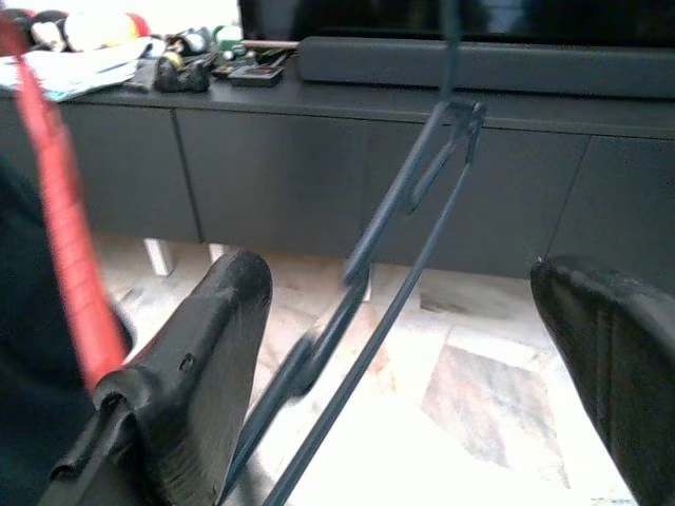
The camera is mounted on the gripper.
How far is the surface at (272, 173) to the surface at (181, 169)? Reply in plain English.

The distance from the surface at (272, 173) to the surface at (181, 169) is 19.9 centimeters.

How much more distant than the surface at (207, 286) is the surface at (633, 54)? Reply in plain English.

Along the optical axis, the surface at (633, 54) lies beyond the surface at (207, 286) by 72.3 centimeters.

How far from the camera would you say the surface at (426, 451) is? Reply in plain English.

From where the picture was taken, the surface at (426, 451) is about 80.9 centimeters away.

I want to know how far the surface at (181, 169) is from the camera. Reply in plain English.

Along the camera's viewing axis, the surface at (181, 169) is 89.3 centimeters out.

